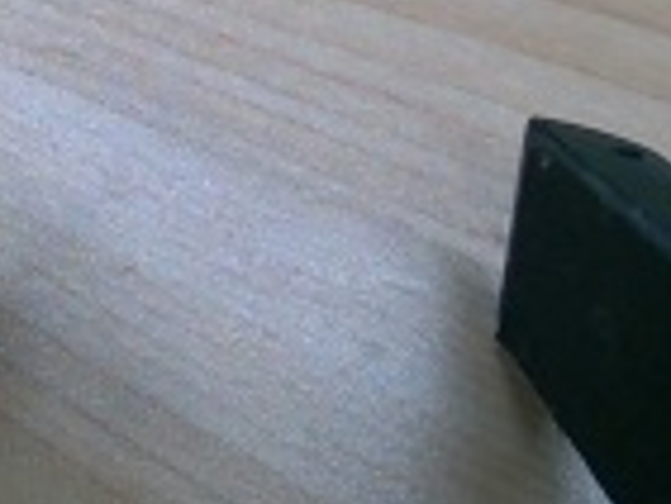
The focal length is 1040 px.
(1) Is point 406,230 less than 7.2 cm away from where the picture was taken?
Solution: no
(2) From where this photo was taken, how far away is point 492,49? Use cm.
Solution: 12.9 cm
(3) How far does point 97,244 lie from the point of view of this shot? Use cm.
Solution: 11.1 cm
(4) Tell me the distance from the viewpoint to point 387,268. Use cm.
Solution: 11.5 cm
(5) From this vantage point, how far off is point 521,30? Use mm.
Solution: 130 mm
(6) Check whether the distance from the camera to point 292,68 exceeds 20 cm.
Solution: no
